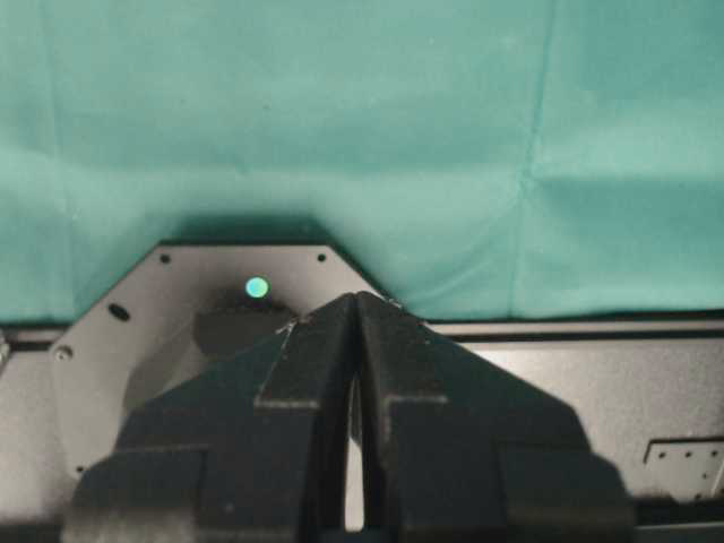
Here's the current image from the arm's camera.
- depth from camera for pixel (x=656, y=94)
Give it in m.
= 0.300
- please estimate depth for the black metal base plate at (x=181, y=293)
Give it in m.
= 0.302
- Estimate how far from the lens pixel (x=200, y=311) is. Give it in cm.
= 30.7
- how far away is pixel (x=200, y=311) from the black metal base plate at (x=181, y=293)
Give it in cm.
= 1.1
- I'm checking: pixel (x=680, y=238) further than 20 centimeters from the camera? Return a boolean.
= true
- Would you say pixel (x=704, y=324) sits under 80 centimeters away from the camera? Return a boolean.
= true
